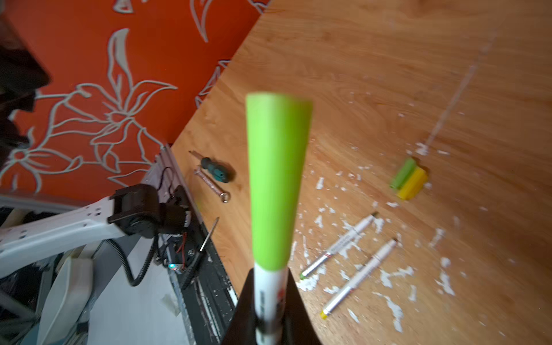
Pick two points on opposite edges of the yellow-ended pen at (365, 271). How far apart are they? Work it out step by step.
Physical span ~ 13.1 cm
Edges: (321, 316), (396, 240)
Apparent span = sqrt((396 - 321)**2 + (316 - 240)**2) = 107 px
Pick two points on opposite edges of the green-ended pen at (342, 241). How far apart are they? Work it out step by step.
Physical span ~ 13.4 cm
Edges: (301, 277), (377, 213)
Apparent span = sqrt((377 - 301)**2 + (277 - 213)**2) = 99 px
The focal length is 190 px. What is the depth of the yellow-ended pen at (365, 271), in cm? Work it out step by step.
Distance from the camera = focal length * physical span / apparent span = 190 * 13.1 / 107 = 23.3 cm
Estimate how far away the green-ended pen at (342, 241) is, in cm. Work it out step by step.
Distance from the camera = focal length * physical span / apparent span = 190 * 13.4 / 99 = 25.7 cm
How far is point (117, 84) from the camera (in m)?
0.52
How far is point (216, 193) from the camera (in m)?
0.45
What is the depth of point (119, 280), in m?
0.56
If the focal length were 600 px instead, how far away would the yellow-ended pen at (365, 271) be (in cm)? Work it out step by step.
Distance from the camera = focal length * physical span / apparent span = 600 * 13.1 / 107 = 73.5 cm
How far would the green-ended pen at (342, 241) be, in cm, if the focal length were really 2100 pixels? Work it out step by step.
Distance from the camera = focal length * physical span / apparent span = 2100 * 13.4 / 99 = 284.2 cm
